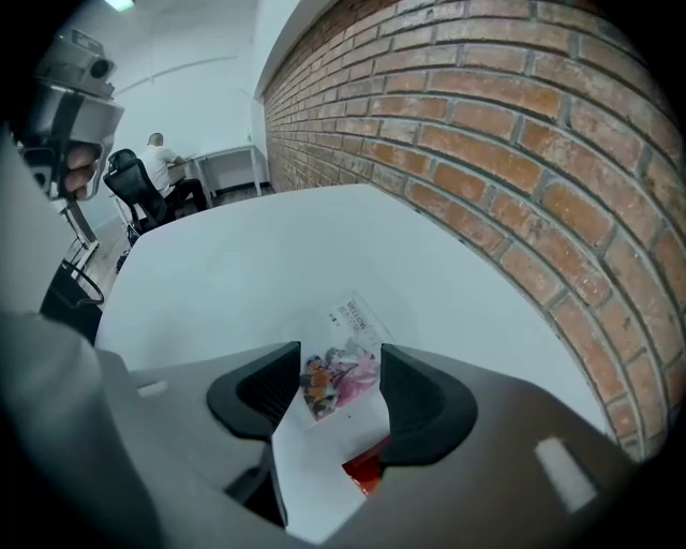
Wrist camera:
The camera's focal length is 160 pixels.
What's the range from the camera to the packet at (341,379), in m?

0.110

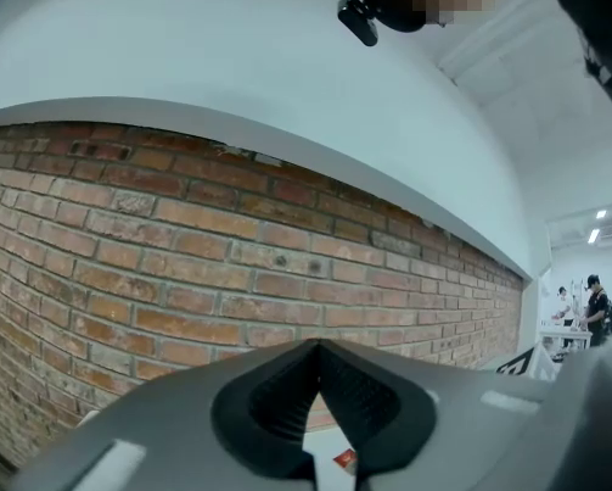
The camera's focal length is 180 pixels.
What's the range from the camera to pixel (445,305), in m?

0.607

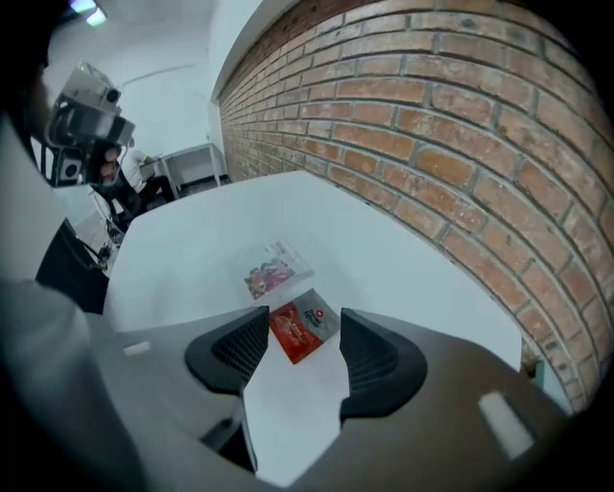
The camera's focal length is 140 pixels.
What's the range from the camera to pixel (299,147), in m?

0.502

